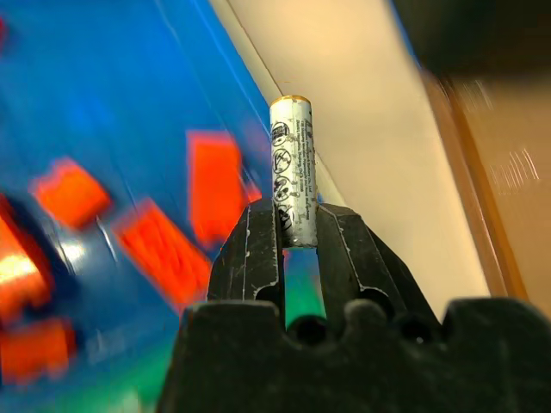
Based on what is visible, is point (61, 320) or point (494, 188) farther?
point (494, 188)

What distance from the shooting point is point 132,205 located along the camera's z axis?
8.36 inches

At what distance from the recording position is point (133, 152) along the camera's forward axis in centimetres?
22.6

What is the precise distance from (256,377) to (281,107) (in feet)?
0.284

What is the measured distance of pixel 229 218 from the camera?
216 millimetres

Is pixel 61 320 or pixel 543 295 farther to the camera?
pixel 543 295

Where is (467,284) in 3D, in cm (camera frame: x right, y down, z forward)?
(14.4, 5.8, 24.8)

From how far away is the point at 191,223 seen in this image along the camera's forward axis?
214 millimetres

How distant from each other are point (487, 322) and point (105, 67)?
0.896 feet

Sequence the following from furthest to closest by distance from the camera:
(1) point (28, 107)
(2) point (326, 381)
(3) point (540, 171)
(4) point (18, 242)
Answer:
(3) point (540, 171) > (1) point (28, 107) > (4) point (18, 242) > (2) point (326, 381)

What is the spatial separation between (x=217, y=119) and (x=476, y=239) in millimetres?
215

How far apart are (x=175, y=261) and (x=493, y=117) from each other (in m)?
0.279

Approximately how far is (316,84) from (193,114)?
105mm

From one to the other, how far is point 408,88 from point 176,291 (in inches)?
9.85

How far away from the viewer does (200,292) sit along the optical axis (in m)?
0.201

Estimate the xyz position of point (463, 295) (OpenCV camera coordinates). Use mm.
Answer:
(140, 65, 245)

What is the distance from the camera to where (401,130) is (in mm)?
279

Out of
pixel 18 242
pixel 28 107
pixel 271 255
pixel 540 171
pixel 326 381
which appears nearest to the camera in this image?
pixel 326 381

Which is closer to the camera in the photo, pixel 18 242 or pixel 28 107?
pixel 18 242

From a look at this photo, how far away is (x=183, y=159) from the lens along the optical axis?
9.04 inches

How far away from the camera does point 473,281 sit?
24.9cm

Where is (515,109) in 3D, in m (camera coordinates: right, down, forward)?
(0.209, -0.083, 0.288)

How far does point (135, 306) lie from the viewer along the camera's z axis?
0.194 meters
